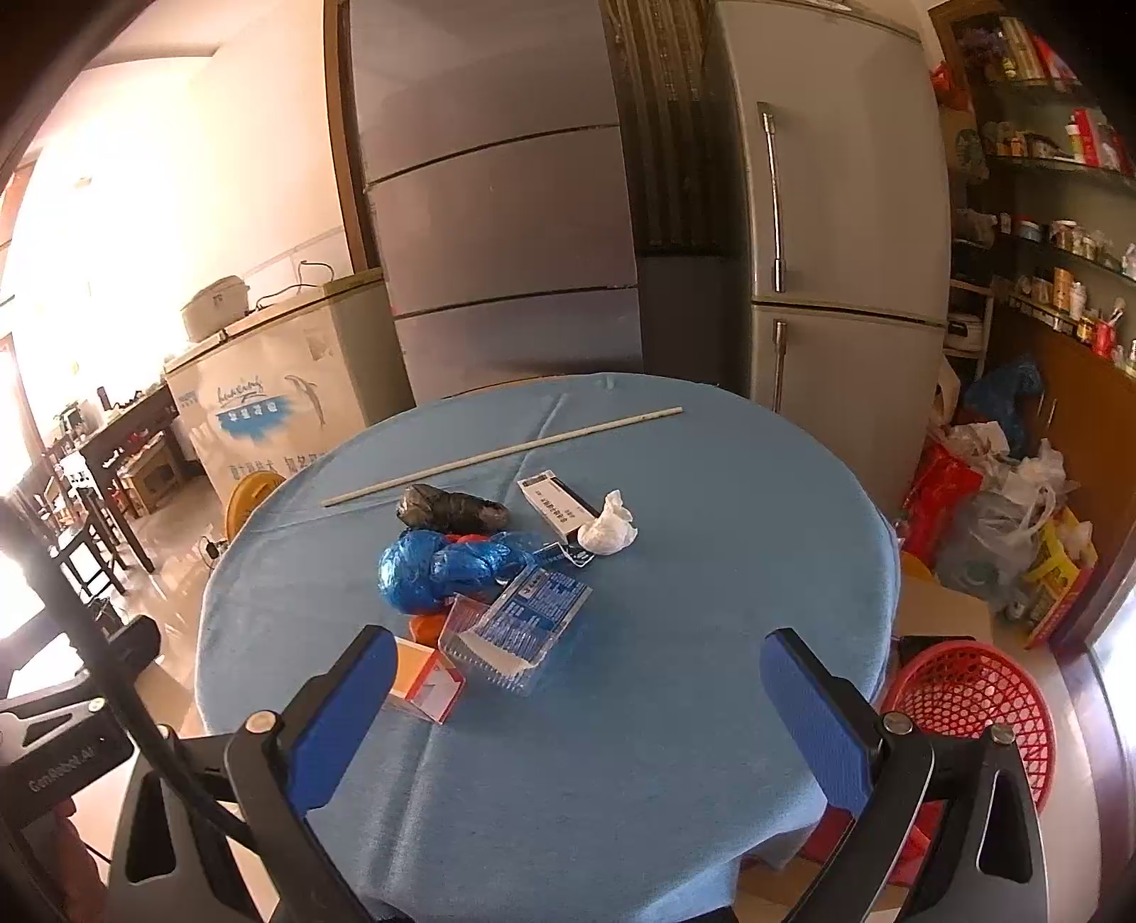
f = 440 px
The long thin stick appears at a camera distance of 24.5 in.
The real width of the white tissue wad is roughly 2.2 in.
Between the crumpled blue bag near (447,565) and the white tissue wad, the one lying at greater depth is the white tissue wad.
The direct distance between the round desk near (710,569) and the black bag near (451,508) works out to 10.4 in.
